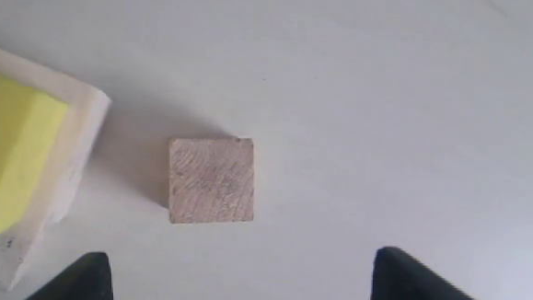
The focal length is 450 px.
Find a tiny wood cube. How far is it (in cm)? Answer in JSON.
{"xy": [211, 170], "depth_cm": 26.2}
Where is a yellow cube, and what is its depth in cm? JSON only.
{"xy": [2, 123], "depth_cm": 15.9}
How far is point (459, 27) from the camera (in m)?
0.342
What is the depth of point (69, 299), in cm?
9.3
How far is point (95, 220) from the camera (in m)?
0.301
